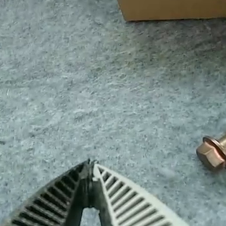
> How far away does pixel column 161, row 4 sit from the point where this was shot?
0.188 m
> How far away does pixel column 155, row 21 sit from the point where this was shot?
0.207 m
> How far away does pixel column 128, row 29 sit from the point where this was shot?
0.211 m
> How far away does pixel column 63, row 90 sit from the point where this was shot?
0.207 m
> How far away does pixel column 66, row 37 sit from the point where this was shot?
0.227 m
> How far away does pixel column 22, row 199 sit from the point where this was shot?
0.178 m
